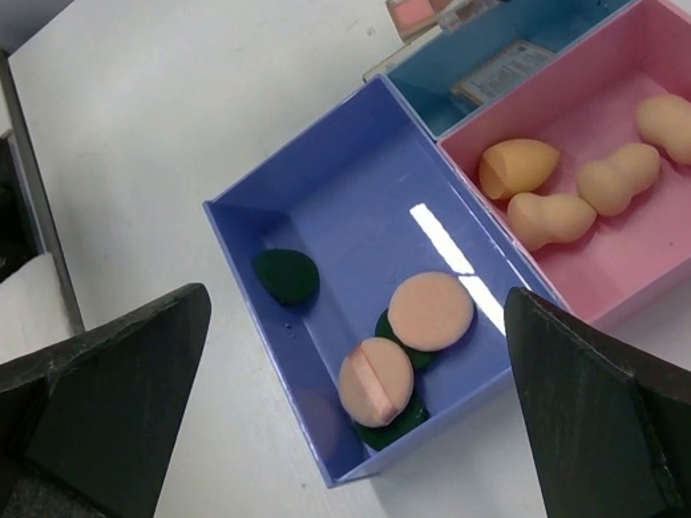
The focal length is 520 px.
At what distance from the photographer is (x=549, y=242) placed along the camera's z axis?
0.341 metres

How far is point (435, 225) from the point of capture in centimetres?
39.5

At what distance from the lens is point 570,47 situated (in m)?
0.321

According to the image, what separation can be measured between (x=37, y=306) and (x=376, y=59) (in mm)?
413

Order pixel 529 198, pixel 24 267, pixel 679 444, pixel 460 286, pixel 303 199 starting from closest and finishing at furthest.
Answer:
pixel 679 444 < pixel 529 198 < pixel 460 286 < pixel 303 199 < pixel 24 267

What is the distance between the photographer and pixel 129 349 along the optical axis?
0.107 metres

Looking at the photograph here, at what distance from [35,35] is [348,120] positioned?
57.7 cm

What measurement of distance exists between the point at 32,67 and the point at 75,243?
12.13 inches

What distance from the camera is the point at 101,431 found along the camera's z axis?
9.8 cm

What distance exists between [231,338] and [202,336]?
30.2 centimetres

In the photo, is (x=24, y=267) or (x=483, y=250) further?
(x=24, y=267)

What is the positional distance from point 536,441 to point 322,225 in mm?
329

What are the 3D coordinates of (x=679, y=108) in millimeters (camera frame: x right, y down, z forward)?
(214, -96, 315)

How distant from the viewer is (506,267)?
36.3 cm

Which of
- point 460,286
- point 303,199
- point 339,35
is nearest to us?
point 460,286

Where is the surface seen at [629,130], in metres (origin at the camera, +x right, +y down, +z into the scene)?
(0.202, -0.091, 0.354)

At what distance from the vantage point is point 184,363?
0.136m

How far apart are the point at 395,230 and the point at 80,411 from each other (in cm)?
33.1

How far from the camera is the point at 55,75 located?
26.41 inches

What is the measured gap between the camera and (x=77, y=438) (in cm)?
9.0

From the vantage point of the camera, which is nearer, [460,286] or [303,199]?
[460,286]

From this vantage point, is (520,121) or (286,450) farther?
(286,450)

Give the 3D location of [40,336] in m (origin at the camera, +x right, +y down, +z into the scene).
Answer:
(-0.295, 0.075, 0.523)
